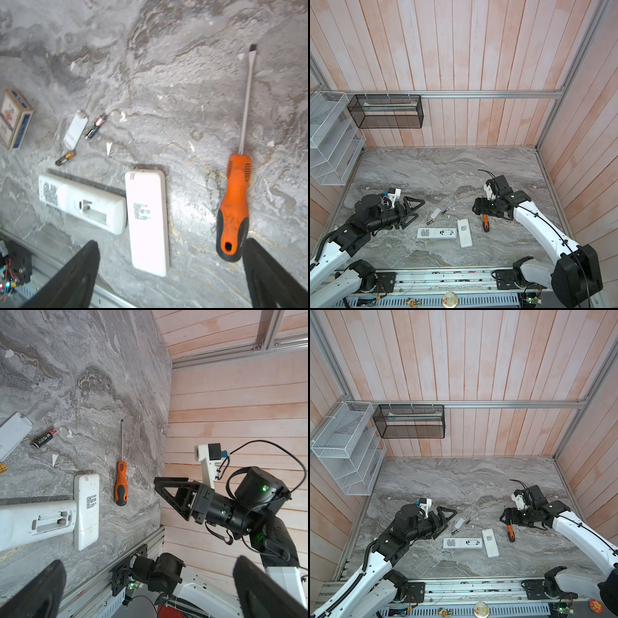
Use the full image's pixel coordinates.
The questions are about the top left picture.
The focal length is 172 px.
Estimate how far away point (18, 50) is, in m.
0.31
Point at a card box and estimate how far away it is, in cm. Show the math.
Pixel: (13, 118)
Opposite edges: (7, 148), (21, 92)
Apparent size = √((21 - 7)² + (148 - 92)²) = 58 px
True size ≈ 10.3 cm
Depth = focal length × true size / apparent size = 172 × 10.3 / 58 = 30.5 cm
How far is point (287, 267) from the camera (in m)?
0.17
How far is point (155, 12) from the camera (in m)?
0.20
